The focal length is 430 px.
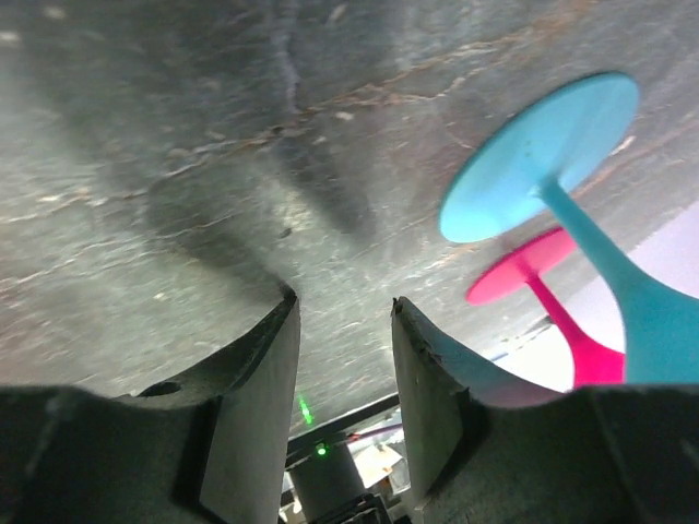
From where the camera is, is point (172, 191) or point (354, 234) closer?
point (172, 191)

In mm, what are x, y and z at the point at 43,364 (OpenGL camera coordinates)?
(-82, -27, -113)

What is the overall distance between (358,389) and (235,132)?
0.921ft

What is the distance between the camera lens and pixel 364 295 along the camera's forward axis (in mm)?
174

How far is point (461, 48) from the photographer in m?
0.09

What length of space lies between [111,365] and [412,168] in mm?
108

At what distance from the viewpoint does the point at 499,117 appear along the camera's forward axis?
0.11m

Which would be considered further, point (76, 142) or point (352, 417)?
point (352, 417)

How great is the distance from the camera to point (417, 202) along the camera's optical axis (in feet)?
0.43

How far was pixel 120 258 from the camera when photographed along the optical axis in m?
0.09

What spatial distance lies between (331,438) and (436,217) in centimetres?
31.9

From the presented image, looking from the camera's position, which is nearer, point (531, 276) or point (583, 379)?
point (583, 379)

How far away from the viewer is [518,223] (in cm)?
18.0

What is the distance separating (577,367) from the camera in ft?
0.71

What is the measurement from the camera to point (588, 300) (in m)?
0.46

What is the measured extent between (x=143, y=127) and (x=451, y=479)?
77 mm

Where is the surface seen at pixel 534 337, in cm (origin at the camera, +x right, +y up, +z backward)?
(24.1, -9.7, -55.2)

